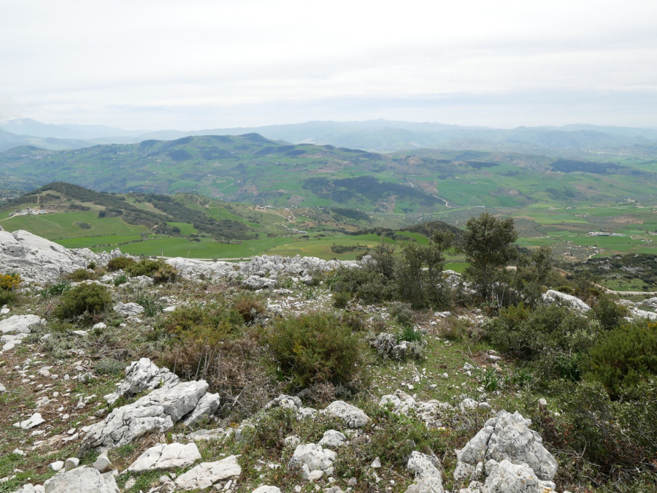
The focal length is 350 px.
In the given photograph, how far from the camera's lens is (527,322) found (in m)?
12.3

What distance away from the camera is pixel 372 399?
29.9ft

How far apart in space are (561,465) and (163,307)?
603 inches

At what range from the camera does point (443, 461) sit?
20.4 feet

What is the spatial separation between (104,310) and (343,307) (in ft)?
32.5

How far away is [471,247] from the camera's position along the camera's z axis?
19141mm

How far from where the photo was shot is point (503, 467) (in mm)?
5063

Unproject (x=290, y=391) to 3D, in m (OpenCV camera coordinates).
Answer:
(-0.94, 3.85, 9.36)

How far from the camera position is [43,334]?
12522mm

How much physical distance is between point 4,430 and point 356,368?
7778 mm

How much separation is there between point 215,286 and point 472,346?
14.7m

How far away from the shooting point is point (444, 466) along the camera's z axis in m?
6.14

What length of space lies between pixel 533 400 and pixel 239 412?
21.6ft

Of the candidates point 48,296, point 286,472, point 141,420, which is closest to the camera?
point 286,472

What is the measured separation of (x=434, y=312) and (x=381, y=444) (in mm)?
11687

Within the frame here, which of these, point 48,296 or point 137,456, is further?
point 48,296

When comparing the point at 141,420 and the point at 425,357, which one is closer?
the point at 141,420

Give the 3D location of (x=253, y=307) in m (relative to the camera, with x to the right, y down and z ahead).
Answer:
(-3.00, 2.56, 15.01)

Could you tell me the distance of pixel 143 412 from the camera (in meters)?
7.74

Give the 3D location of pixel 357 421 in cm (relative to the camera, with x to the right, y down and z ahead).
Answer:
(66, 372, 734)

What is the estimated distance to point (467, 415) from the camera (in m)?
7.35

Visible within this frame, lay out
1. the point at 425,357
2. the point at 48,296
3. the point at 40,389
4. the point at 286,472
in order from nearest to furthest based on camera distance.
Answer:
the point at 286,472
the point at 40,389
the point at 425,357
the point at 48,296
